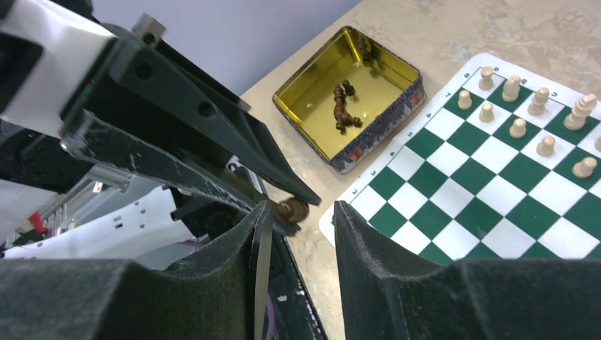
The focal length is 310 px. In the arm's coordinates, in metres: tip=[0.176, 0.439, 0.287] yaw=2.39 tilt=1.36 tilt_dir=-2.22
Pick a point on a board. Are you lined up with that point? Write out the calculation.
Board: pixel (460, 193)
Where the gripper would land if lowered straight down: (406, 271)
Offset right in the image ≈ 0.076 m
Offset up in the image ≈ 0.087 m
Image right, in the arm's axes = (cos(yaw), sin(yaw)) = (cos(2.39), sin(2.39)) = (-0.731, 0.683)
Image up, in the arm's axes = (-sin(yaw), cos(yaw)) = (-0.683, -0.731)
Move = offset right × image right + offset up × image up = 0.076 × (-0.731, 0.683) + 0.087 × (-0.683, -0.731) = (-0.115, -0.012) m
Goal = tip + move = (0.176, 0.439) + (-0.115, -0.012) = (0.061, 0.427) m
Distance to move = √((-0.115)² + (-0.012)²) = 0.116 m
Lined up (within 0.02 m)? 0.116 ≥ 0.02, so no
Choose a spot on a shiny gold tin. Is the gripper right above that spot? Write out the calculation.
Shiny gold tin: pixel (385, 78)
Where the gripper would land if lowered straight down: (406, 271)
Offset right in the image ≈ 0.009 m (as if seen from straight overhead; perspective puts the point's pixel left of the landing spot)
Offset up in the image ≈ 0.285 m
Image right, in the arm's axes = (cos(yaw), sin(yaw)) = (cos(2.39), sin(2.39)) = (-0.731, 0.683)
Image up, in the arm's axes = (-sin(yaw), cos(yaw)) = (-0.683, -0.731)
Move = offset right × image right + offset up × image up = 0.009 × (-0.731, 0.683) + 0.285 × (-0.683, -0.731) = (-0.201, -0.202) m
Goal = tip + move = (0.176, 0.439) + (-0.201, -0.202) = (-0.025, 0.237) m
Distance to move = √((-0.201)² + (-0.202)²) = 0.285 m
Lined up (within 0.02 m)? 0.285 ≥ 0.02, so no
